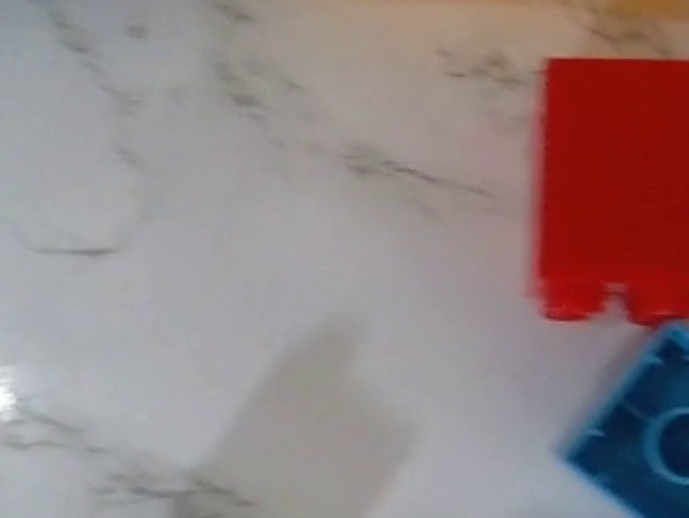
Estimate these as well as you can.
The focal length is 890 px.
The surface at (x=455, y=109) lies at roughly nineteen centimetres from the camera.
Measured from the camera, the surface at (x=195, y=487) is eighteen centimetres away.
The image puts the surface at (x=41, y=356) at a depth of nineteen centimetres.
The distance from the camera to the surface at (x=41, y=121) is twenty centimetres.
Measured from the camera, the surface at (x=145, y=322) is nineteen centimetres away.
